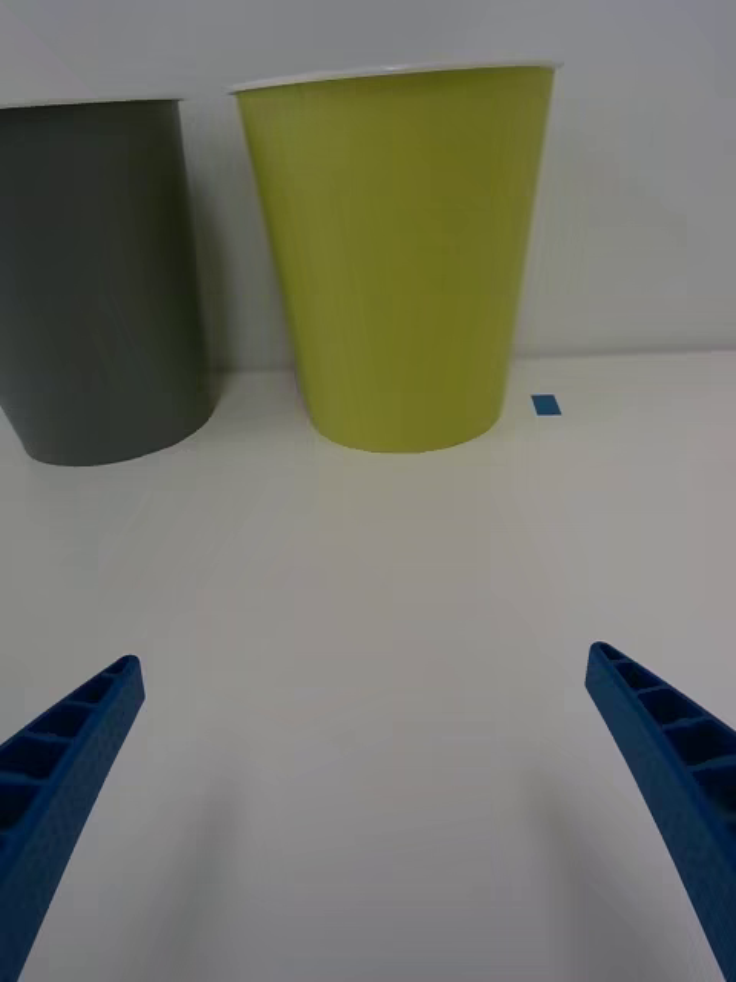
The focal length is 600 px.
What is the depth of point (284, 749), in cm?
24.0
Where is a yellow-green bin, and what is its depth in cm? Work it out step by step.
Pixel: (399, 237)
Opposite edges: (394, 69), (407, 449)
Apparent span = sqrt((407 - 394)**2 + (449 - 69)**2) = 380 px
Physical span ~ 22.6 cm
Distance from the camera = focal length * physical span / apparent span = 600 * 22.6 / 380 = 35.7 cm
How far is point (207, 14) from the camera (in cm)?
43.3
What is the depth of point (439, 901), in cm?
19.1
